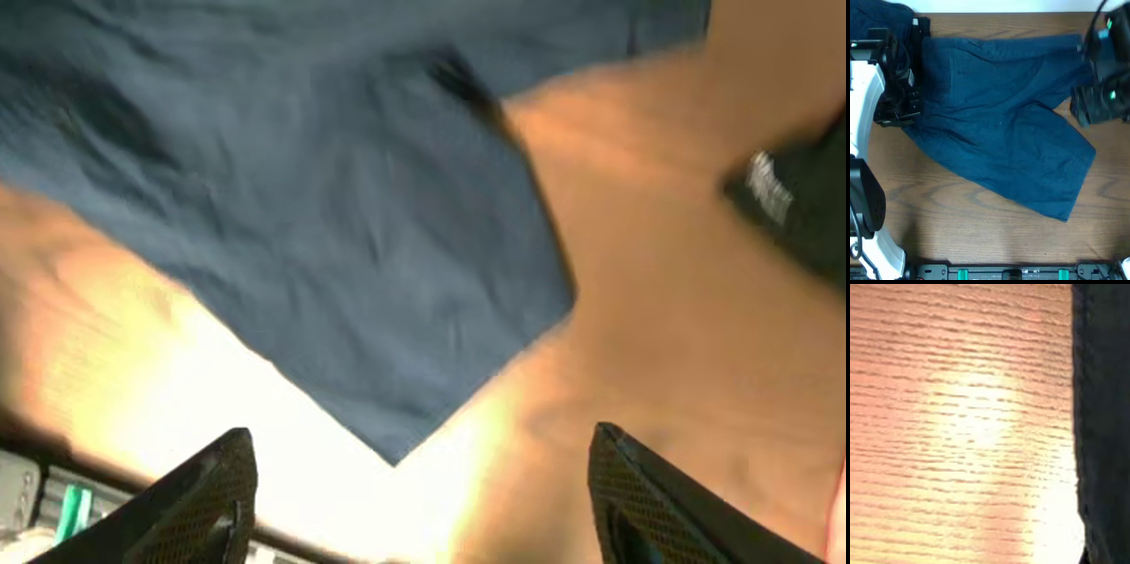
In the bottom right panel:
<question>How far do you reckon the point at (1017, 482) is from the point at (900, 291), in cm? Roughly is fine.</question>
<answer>That's roughly 9 cm.</answer>
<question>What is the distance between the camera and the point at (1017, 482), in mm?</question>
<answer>I'd estimate 225 mm.</answer>
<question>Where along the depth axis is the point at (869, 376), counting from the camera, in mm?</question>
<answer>I'd say 211 mm.</answer>
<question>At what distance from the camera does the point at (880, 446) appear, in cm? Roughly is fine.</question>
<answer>I'd estimate 22 cm.</answer>
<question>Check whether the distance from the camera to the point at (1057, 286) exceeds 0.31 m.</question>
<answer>No.</answer>
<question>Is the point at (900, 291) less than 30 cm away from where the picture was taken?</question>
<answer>Yes.</answer>
